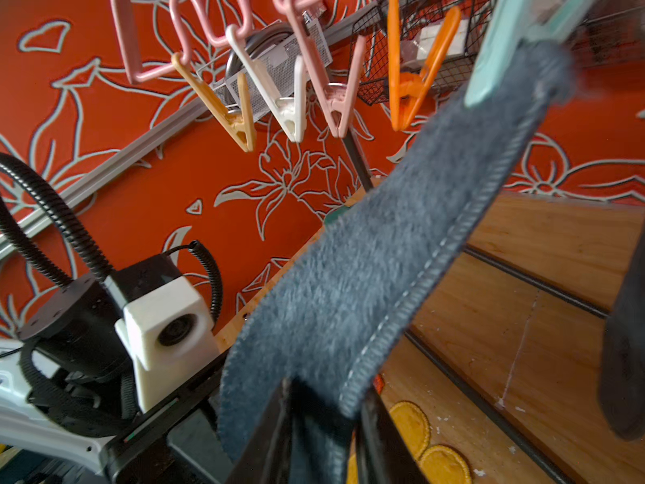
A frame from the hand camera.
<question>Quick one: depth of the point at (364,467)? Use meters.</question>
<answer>approx. 0.061 m</answer>
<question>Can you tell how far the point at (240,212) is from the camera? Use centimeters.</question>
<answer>approx. 73.3 cm</answer>
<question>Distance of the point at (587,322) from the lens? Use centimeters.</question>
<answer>approx. 35.6 cm</answer>
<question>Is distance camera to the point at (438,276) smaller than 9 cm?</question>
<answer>yes</answer>
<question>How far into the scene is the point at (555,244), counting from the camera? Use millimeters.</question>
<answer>approx. 447 mm</answer>
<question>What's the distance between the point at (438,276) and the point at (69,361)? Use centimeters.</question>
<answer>approx. 24.8 cm</answer>
